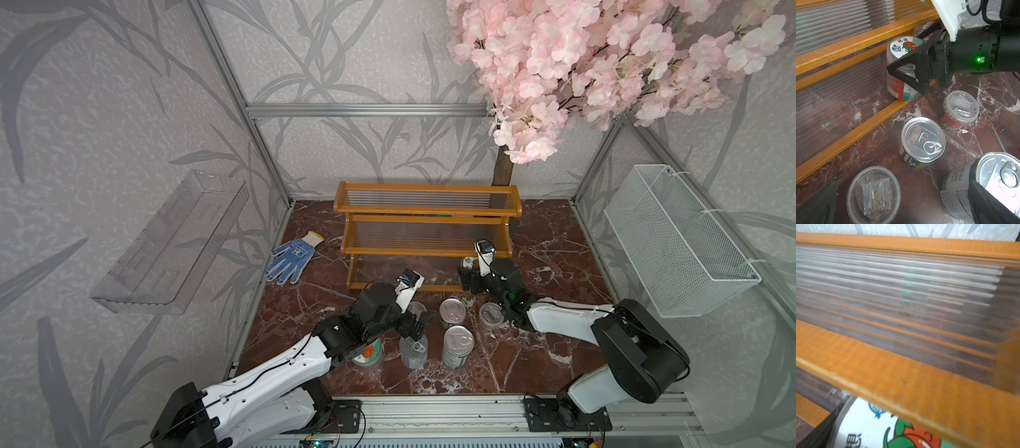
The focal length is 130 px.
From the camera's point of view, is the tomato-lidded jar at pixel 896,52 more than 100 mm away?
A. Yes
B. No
A
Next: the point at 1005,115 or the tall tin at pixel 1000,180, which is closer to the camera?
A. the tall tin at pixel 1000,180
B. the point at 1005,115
A
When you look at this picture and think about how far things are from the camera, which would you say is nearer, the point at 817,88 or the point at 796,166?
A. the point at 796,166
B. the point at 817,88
A
